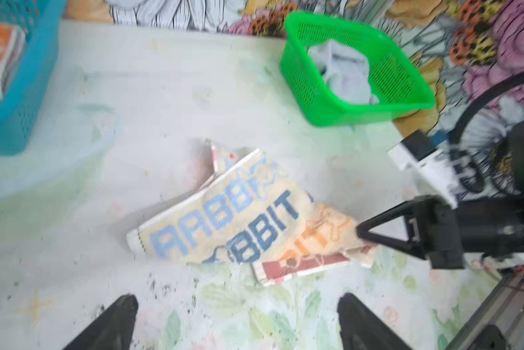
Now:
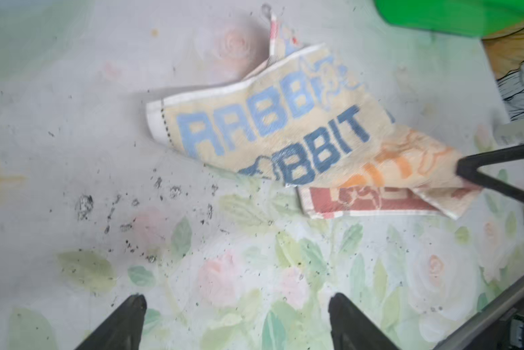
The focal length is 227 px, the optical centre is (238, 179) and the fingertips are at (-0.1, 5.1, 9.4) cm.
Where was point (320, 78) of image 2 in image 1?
[256, 177]
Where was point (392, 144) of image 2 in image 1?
[311, 221]
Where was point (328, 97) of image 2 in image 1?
[265, 188]
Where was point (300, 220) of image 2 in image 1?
[266, 294]
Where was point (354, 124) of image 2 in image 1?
[287, 206]
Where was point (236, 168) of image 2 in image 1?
[200, 261]
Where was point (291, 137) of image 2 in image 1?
[239, 226]
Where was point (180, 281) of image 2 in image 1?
out of view
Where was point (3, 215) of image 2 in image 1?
[40, 333]
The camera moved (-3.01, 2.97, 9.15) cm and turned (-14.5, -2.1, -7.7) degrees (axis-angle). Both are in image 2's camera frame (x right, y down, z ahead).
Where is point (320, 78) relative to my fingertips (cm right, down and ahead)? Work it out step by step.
Same point in image 1: (256, 177)
Lens distortion: small, but non-square pixels can throw off triangulation
Estimated depth: about 25.9 cm
Right of the camera: about 9.5 cm
Down from the camera: about -10.7 cm
From the fingertips = (right, down, depth) - fingertips = (9.5, -10.7, 25.9) - (-0.1, 5.1, 9.4) = (9.6, -15.8, 16.5) cm
Between the fingers? no
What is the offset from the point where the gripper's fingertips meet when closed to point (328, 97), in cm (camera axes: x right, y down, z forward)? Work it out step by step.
Same point in image 1: (265, 188)
Lens distortion: small, but non-square pixels can throw off triangulation
Estimated depth: about 25.9 cm
Right of the camera: about 10.4 cm
Down from the camera: about -8.7 cm
From the fingertips = (right, down, depth) - fingertips = (10.4, -8.7, 25.9) - (-0.1, 5.1, 9.4) = (10.5, -13.8, 16.5) cm
Between the fingers? no
